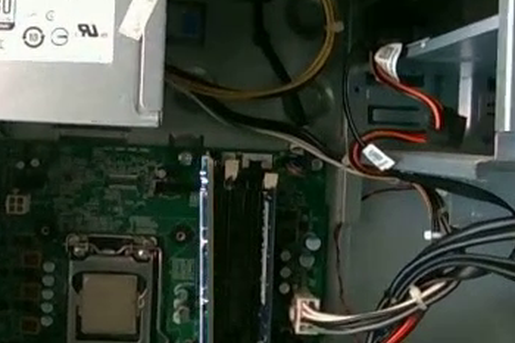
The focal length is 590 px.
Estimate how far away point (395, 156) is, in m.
0.253
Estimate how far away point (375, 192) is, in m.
0.337
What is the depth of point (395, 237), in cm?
34.0
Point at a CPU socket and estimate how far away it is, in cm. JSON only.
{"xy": [112, 267], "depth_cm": 31.8}
